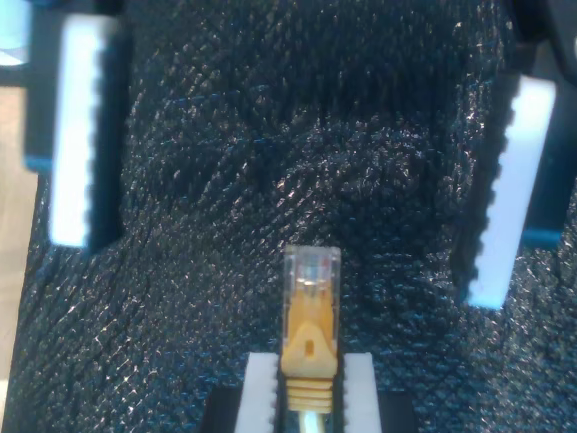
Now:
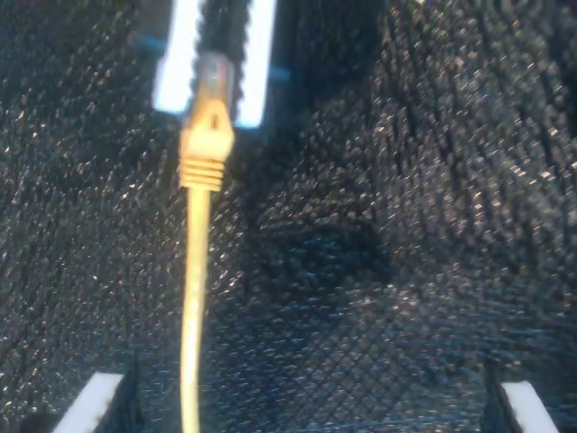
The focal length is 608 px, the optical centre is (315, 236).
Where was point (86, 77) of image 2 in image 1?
[190, 77]
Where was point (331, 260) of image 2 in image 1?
[443, 302]
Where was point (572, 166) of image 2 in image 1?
out of view
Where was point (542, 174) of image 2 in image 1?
out of view
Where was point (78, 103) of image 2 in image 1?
[180, 104]
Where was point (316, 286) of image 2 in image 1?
[423, 330]
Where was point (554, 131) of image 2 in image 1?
out of view
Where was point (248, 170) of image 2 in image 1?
[356, 191]
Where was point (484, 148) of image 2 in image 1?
out of view
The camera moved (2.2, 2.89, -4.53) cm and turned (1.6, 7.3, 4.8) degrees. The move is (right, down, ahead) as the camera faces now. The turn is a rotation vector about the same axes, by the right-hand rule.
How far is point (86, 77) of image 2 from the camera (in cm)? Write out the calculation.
Match in image 1: (190, 77)
Lens distortion: small
Without the rotation = (190, 77) rotated by (-1.6, -7.3, -4.8) degrees = (95, 104)
Parallax in y = 104 − 77 = 27 px
Pixels from centre = 104 − 236 = -132 px
Depth = (focal length × move down − pixels from centre × move ahead) / parallax = (608 × 2.89 − (-132) × (-4.53)) / 27 = (1757.12 − 597.96) / 27 = 1159.16 / 27 = 42.9 cm
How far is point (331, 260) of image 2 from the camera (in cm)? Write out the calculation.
Match in image 1: (443, 302)
Lens distortion: small
Without the rotation = (443, 302) rotated by (-1.6, -7.3, -4.8) degrees = (370, 310)
Parallax in y = 310 − 260 = 50 px
Pixels from centre = 310 − 236 = 74 px
Depth = (focal length × move down − pixels from centre × move ahead) / parallax = (608 × 2.89 − 74 × (-4.53)) / 50 = (1757.12 − (-335.22)) / 50 = 2092.34 / 50 = 41.8 cm
